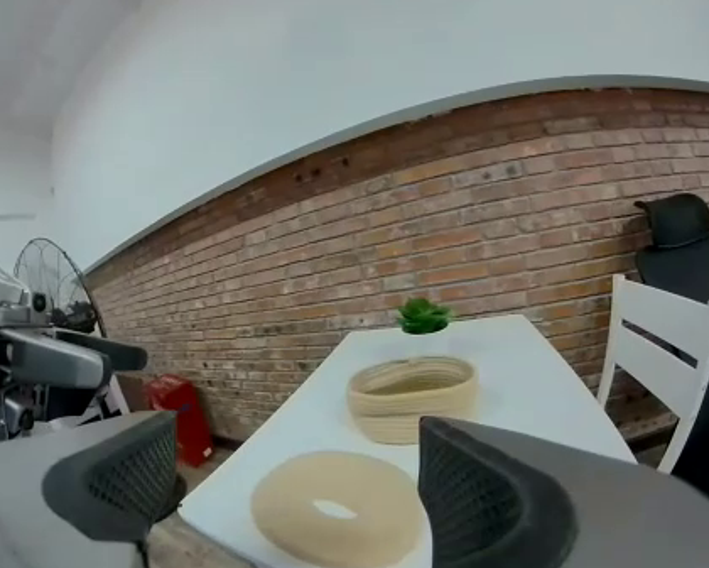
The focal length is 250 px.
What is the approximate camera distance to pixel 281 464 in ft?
1.083

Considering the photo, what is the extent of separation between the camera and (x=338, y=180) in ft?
3.070

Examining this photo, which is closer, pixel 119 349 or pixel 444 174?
pixel 119 349

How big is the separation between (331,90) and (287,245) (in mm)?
602

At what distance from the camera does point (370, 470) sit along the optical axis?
306mm

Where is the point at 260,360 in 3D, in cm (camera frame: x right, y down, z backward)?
(-45.2, 38.3, -116.6)

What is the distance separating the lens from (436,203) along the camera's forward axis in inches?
34.31

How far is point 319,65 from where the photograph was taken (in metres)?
0.734

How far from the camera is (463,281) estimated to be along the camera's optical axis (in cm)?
88.8

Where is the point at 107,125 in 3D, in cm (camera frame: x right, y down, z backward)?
(-152.1, -108.6, -101.9)

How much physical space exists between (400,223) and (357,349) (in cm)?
45.6

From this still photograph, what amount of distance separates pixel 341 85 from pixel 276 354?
1.116 metres

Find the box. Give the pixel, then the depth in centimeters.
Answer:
(412,396), 36.7 centimeters

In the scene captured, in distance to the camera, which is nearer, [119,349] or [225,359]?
[119,349]

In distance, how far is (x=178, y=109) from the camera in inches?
34.67

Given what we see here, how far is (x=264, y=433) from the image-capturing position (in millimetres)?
434

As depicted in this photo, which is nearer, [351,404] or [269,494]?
[269,494]

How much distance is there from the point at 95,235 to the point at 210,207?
1.110 m
